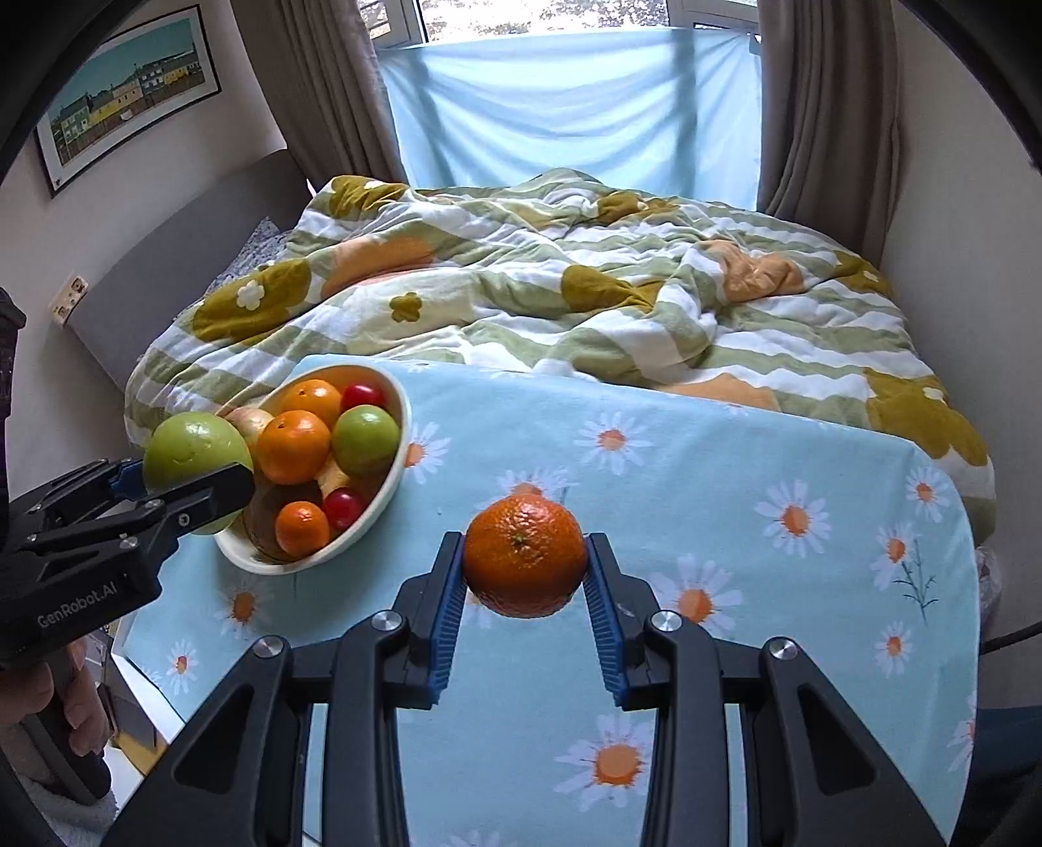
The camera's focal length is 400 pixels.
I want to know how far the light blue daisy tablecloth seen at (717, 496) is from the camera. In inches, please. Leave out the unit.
9.7
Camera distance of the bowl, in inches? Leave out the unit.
9.8
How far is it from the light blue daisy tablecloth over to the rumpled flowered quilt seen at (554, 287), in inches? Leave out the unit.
20.7
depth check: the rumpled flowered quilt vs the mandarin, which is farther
rumpled flowered quilt
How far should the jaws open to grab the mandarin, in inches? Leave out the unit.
1.4
